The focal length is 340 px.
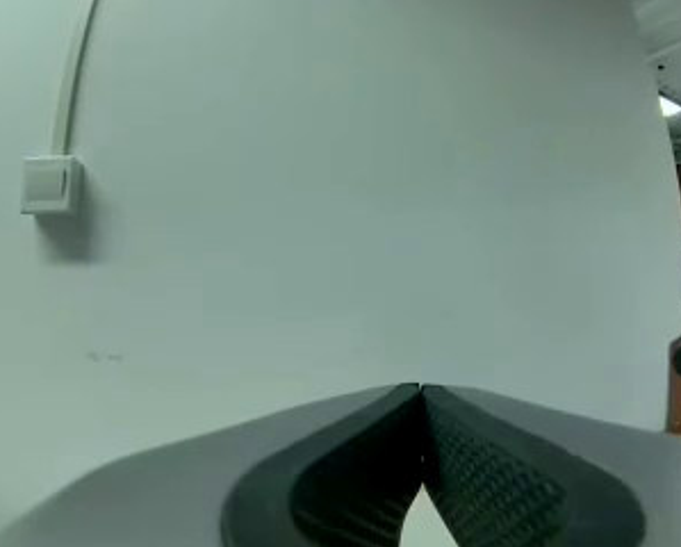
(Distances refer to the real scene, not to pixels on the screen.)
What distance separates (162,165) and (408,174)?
1.447 feet

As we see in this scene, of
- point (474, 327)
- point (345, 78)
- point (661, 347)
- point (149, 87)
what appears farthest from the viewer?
point (661, 347)

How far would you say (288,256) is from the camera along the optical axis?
0.595 metres

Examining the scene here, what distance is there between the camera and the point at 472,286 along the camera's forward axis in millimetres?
690

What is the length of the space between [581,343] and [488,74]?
76.4 cm

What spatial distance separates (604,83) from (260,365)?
51.60 inches

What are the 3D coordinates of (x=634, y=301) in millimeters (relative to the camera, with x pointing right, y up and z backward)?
(929, -127, -862)

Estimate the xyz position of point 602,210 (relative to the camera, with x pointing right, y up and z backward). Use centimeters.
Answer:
(76.3, 16.7, -81.1)

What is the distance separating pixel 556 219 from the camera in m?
0.757

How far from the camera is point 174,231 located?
1.790 feet

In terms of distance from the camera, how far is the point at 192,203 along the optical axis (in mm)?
551

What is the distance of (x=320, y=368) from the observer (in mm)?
614

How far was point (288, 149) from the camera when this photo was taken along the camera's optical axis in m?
0.587

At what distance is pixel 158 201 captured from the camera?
53.6 cm

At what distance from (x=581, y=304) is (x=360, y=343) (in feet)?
2.051

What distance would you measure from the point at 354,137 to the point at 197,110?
11.13 inches

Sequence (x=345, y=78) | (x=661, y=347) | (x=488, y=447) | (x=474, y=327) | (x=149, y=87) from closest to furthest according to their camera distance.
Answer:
1. (x=488, y=447)
2. (x=149, y=87)
3. (x=345, y=78)
4. (x=474, y=327)
5. (x=661, y=347)

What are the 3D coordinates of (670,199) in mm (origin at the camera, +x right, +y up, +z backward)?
(1293, 256, -947)

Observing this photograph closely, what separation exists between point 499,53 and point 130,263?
929mm

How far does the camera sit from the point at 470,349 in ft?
2.271

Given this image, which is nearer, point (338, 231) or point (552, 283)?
point (338, 231)

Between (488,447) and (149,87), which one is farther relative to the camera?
(149,87)

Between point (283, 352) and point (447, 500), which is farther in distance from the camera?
point (283, 352)
